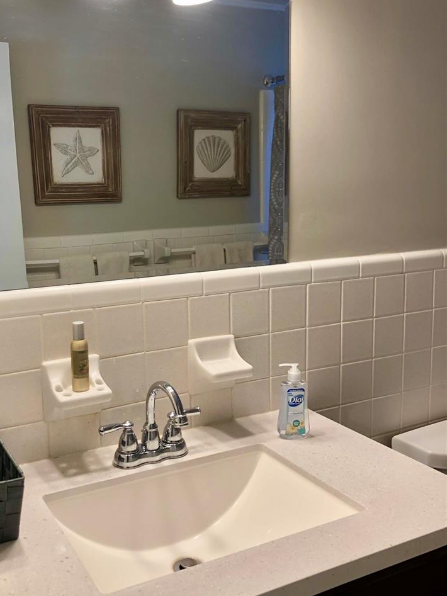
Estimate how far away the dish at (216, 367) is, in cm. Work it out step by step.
Edge pixels: (187, 366), (252, 366)
True size ≈ 14.3 cm
Apparent size = 252 − 187 = 65 px
Focal length ≈ 610 px
Distance from the camera = focal length × true size / apparent size = 610 × 14.3 / 65 = 134.2 cm
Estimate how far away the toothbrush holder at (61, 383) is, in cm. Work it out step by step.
Edge pixels: (42, 402), (111, 390)
True size ≈ 14.0 cm
Apparent size = √((111 − 42)² + (402 − 390)²) = 70 px
Distance from the camera = focal length × true size / apparent size = 610 × 14.0 / 70 = 122.0 cm
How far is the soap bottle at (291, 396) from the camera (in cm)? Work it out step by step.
Edge pixels: (293, 363), (293, 437)
True size ≈ 16.3 cm
Apparent size = 437 − 363 = 74 px
Distance from the camera = focal length × true size / apparent size = 610 × 16.3 / 74 = 134.4 cm
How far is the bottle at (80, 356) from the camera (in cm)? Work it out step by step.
Edge pixels: (78, 321), (81, 392)
True size ≈ 14.3 cm
Apparent size = √((81 − 78)² + (392 − 321)²) = 71 px
Distance from the camera = focal length × true size / apparent size = 610 × 14.3 / 71 = 122.9 cm
